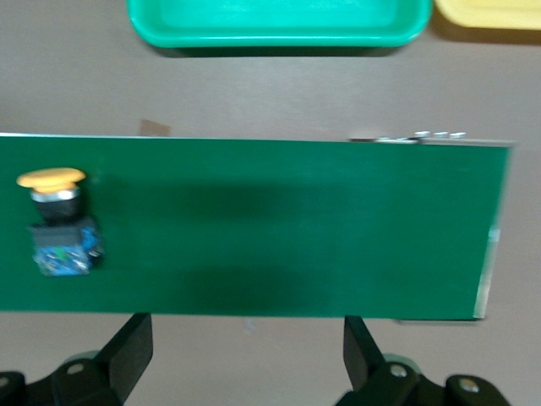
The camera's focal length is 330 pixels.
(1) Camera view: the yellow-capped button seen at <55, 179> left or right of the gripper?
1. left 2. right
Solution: 1.
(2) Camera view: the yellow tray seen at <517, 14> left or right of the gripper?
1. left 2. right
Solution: 2.
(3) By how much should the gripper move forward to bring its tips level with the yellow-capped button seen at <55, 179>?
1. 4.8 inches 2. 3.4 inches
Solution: 2.
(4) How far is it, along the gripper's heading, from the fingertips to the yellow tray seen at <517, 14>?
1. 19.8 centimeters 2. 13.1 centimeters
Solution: 2.
